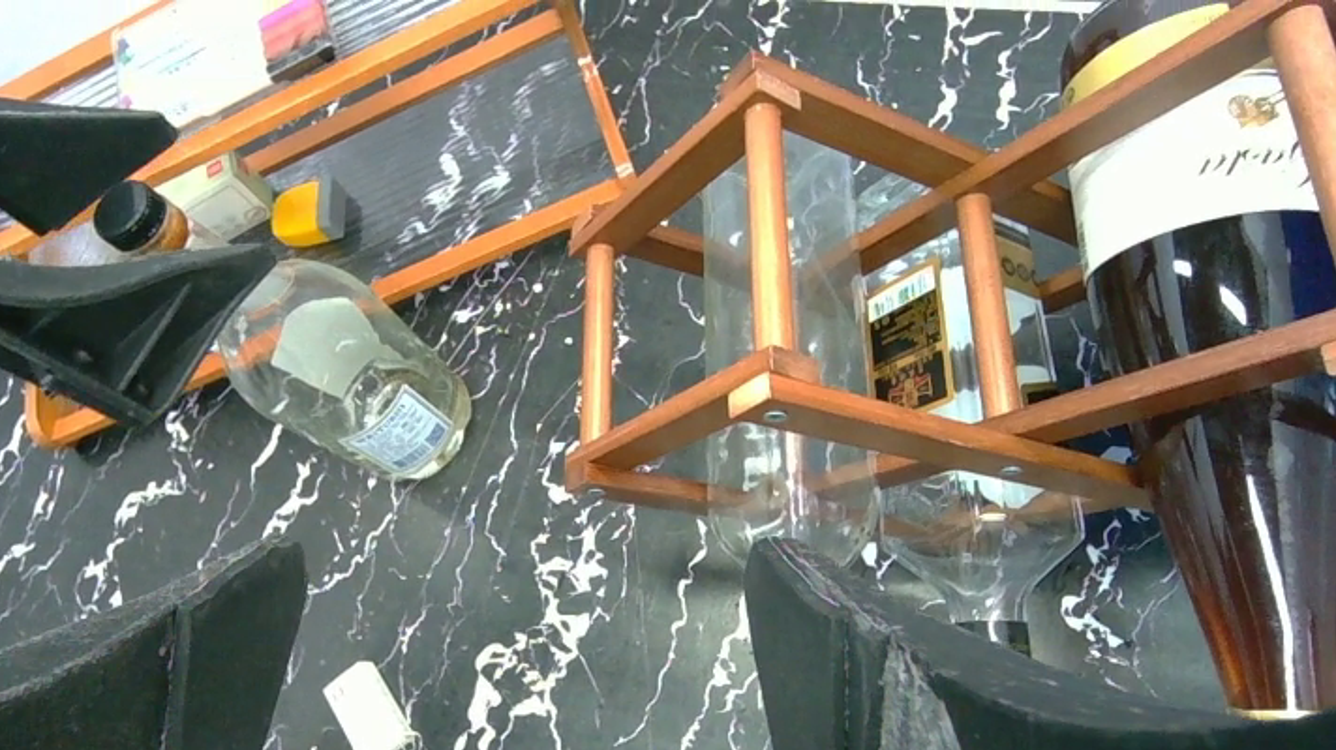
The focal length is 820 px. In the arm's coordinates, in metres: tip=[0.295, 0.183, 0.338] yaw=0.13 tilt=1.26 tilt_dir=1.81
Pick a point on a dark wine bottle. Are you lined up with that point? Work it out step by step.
Dark wine bottle: at (1205, 248)
Where the gripper would land if it went straight down: (744, 695)
Offset right in the image ≈ 0.187 m
Offset up in the image ≈ 0.123 m
Image right, in the arm's axes = (cos(yaw), sin(yaw)) = (cos(0.13), sin(0.13)) = (0.992, 0.130)
Image up, in the arm's axes = (-sin(yaw), cos(yaw)) = (-0.130, 0.992)
Move = offset right · image right + offset up · image up = 0.187 · (0.992, 0.130) + 0.123 · (-0.130, 0.992) = (0.170, 0.146) m
Target = tip + move = (0.295, 0.183) + (0.170, 0.146) = (0.465, 0.329) m
Distance to move = √(0.170² + 0.146²) = 0.224 m
Lined up (within 0.02 m)? 0.224 ≥ 0.02, so no
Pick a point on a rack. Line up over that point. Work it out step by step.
Rack: at (768, 392)
Where the gripper would land if it went straight down: (744, 695)
Offset right in the image ≈ 0.042 m
Offset up in the image ≈ 0.064 m
Image right, in the arm's axes = (cos(yaw), sin(yaw)) = (cos(0.13), sin(0.13)) = (0.992, 0.130)
Image up, in the arm's axes = (-sin(yaw), cos(yaw)) = (-0.130, 0.992)
Move = offset right · image right + offset up · image up = 0.042 · (0.992, 0.130) + 0.064 · (-0.130, 0.992) = (0.033, 0.069) m
Target = tip + move = (0.295, 0.183) + (0.033, 0.069) = (0.328, 0.252) m
Distance to move = √(0.033² + 0.069²) = 0.076 m
Already lined up (within 0.02 m)? 0.076 ≥ 0.02, so no
